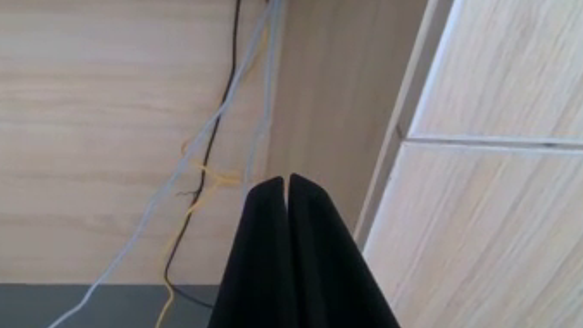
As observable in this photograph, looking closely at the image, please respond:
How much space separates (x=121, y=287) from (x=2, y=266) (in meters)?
0.248

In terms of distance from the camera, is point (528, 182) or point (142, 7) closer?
point (528, 182)

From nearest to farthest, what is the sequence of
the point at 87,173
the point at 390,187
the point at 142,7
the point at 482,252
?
the point at 390,187 → the point at 482,252 → the point at 142,7 → the point at 87,173

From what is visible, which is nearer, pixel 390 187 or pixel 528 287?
pixel 390 187

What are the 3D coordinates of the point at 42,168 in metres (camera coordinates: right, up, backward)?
(-0.433, -0.009, -0.979)

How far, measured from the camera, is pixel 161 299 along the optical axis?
1181 mm

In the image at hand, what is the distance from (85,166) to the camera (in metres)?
0.983

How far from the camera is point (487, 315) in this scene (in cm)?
52.6

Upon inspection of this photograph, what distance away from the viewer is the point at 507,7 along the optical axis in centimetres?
31.8

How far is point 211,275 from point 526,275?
822 mm

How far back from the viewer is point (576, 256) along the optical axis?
479 mm

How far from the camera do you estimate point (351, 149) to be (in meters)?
0.460

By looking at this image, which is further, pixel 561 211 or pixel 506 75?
pixel 561 211

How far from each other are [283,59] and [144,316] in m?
0.636

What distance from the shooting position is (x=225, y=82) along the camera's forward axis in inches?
35.16

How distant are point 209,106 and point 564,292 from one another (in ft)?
1.921

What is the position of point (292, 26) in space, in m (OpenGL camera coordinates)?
(0.002, 0.173, -0.762)

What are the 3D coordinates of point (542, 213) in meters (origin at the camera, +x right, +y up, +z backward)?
(0.185, -0.038, -0.436)

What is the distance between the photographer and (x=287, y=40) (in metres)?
0.792

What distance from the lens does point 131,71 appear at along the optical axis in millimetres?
870

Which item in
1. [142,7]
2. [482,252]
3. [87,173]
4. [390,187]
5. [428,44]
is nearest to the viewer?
[428,44]

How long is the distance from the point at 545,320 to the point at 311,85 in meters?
0.325

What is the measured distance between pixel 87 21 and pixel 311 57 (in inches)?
14.52
